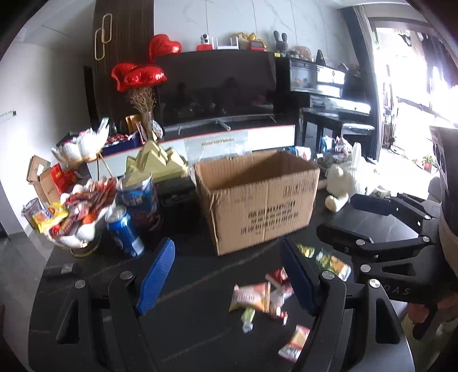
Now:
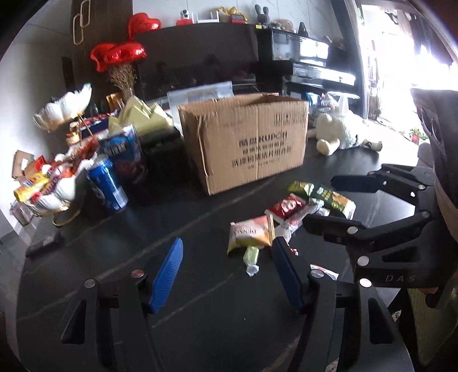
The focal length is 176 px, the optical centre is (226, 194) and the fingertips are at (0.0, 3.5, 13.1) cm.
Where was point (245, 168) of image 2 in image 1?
[252, 234]
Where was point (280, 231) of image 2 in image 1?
[275, 297]
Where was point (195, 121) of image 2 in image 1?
[208, 198]
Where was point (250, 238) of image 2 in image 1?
[248, 304]
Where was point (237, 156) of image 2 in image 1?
[246, 225]
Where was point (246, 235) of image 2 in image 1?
[245, 301]
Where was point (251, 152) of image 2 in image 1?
[259, 221]
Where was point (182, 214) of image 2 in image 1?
[193, 269]
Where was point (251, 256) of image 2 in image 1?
[247, 316]
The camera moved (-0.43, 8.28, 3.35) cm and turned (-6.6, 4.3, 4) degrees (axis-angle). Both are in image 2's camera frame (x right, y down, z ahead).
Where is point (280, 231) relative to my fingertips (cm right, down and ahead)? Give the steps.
Same point in image 1: (275, 297)
Lens distortion: too large to triangulate
Estimated depth ≈ 24.0 cm
Right of the camera ≈ 7.6 cm
Down from the camera ≈ 5.3 cm
Offset = (right, down, depth) - fingertips = (7.6, 5.3, 24.0) - (0.0, 3.5, 13.1) = (7.6, 1.8, 10.9) cm
Between the fingers? no
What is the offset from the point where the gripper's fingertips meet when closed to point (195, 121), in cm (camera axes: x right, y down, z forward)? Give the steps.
Same point in image 1: (208, 198)
Lens distortion: too large to triangulate
Estimated depth ≈ 23.4 cm
Right of the camera ≈ -4.4 cm
Down from the camera ≈ -10.5 cm
Offset = (right, down, depth) - fingertips = (-4.4, -10.5, 23.4) - (0.0, 3.5, 13.1) = (-4.4, -14.0, 10.3) cm
Between the fingers? no
